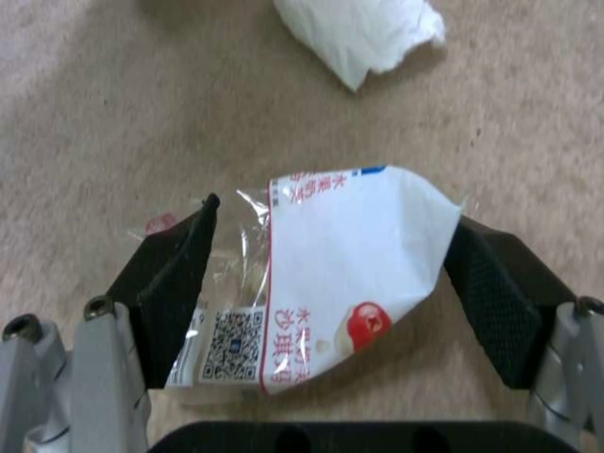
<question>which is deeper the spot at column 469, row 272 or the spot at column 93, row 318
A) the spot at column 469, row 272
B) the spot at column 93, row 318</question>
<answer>A) the spot at column 469, row 272</answer>
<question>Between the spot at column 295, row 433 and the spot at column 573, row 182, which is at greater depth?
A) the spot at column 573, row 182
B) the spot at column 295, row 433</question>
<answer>A) the spot at column 573, row 182</answer>
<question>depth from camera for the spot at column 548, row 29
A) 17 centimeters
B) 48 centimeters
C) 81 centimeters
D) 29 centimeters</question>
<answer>A) 17 centimeters</answer>
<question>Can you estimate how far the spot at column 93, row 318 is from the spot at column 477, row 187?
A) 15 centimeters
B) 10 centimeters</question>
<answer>A) 15 centimeters</answer>
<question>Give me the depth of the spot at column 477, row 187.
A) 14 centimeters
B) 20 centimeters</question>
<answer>A) 14 centimeters</answer>
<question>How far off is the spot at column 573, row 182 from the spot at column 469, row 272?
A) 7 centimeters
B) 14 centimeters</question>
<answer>A) 7 centimeters</answer>
